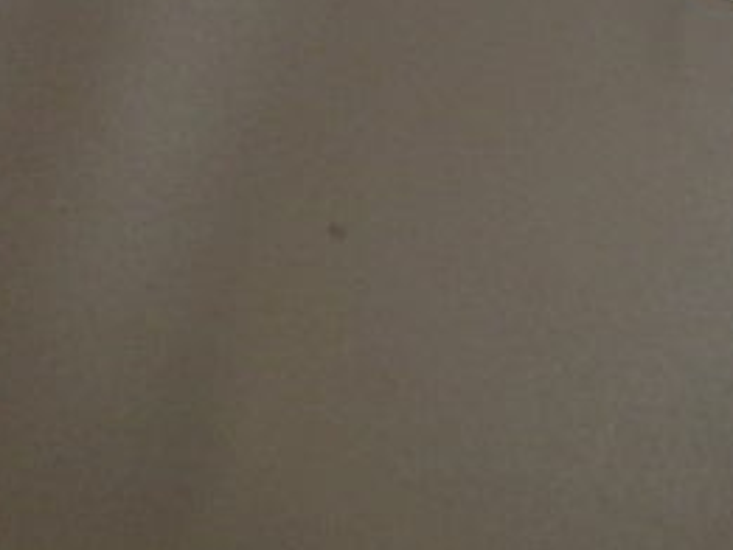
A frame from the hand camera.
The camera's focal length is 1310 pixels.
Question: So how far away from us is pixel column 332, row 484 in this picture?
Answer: 11.2 inches

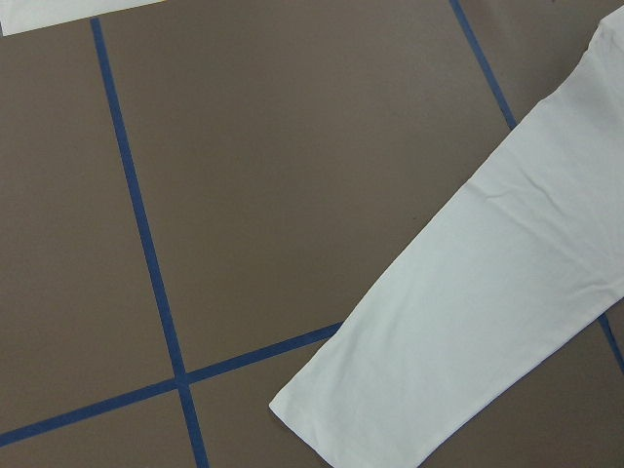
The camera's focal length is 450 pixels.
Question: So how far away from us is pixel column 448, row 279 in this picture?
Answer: 17.0 inches

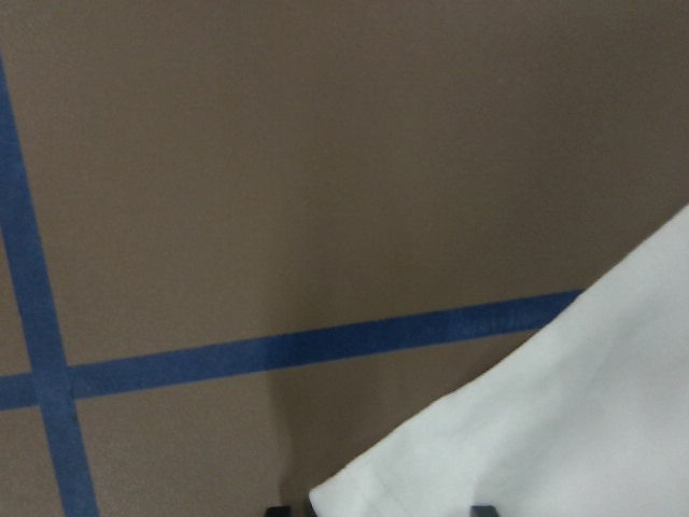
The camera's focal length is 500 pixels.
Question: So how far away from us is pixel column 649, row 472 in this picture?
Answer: 6.1 inches

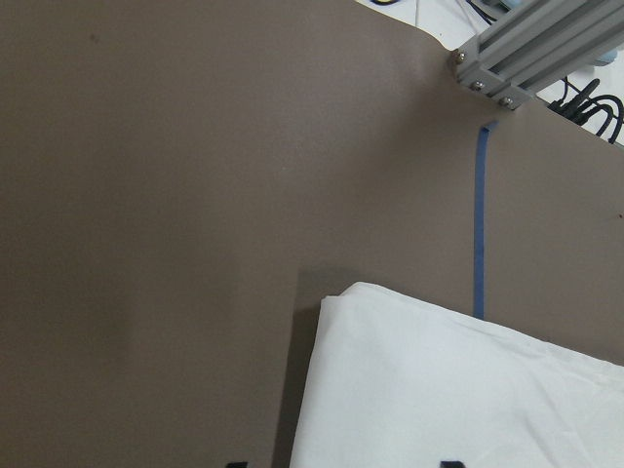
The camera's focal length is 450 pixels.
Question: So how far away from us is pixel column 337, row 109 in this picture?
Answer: 12.0 inches

